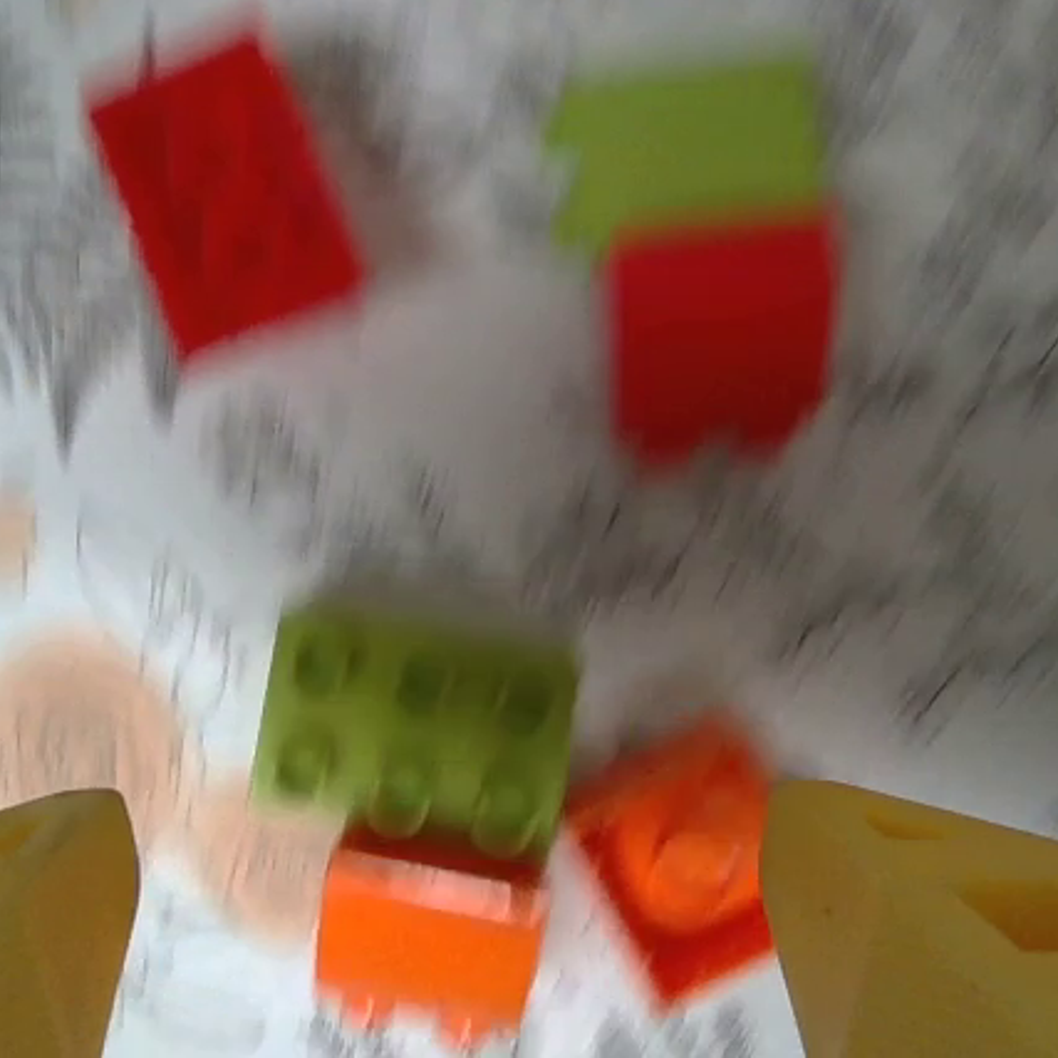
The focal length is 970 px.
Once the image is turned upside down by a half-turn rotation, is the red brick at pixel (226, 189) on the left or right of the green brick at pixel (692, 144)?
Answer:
right
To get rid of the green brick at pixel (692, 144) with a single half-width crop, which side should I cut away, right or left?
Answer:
right
